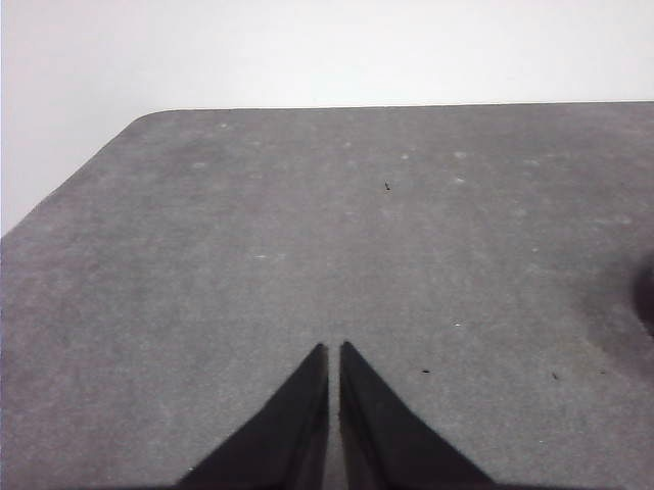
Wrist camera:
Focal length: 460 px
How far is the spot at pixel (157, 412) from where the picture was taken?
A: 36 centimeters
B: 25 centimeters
B
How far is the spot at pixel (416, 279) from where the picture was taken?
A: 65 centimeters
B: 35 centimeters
B
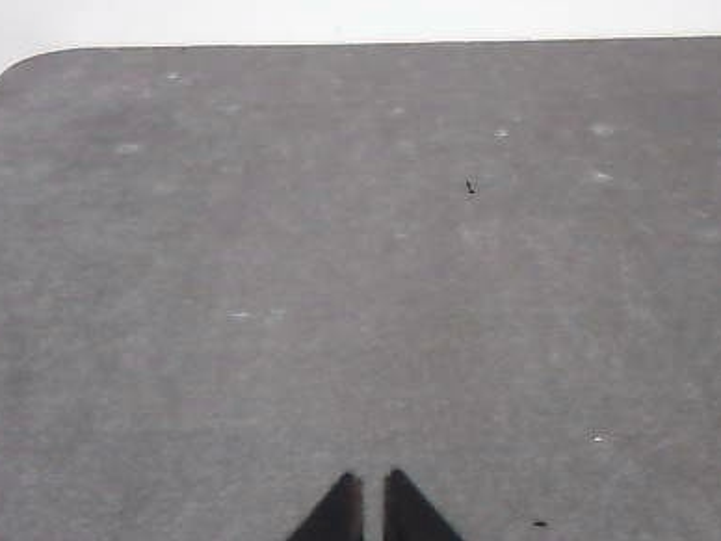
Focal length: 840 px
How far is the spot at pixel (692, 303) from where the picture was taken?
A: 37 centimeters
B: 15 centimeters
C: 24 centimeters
A
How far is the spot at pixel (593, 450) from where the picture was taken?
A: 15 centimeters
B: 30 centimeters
B
